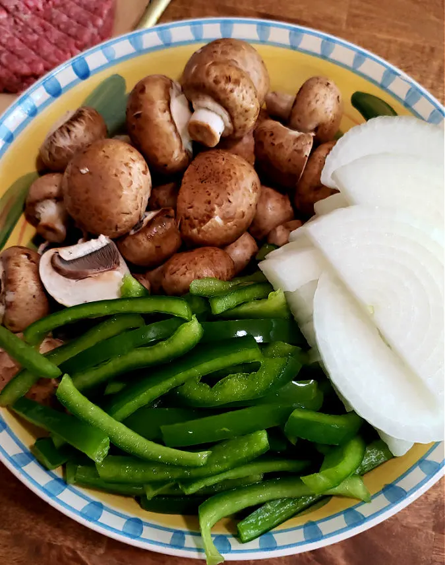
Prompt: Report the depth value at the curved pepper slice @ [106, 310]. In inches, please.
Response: Roughly 13.8 in.

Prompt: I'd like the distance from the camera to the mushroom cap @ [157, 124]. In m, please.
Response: Roughly 0.379 m.

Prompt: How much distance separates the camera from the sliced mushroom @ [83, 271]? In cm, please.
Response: Roughly 37.3 cm.

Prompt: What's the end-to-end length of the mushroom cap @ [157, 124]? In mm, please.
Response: Roughly 51 mm.

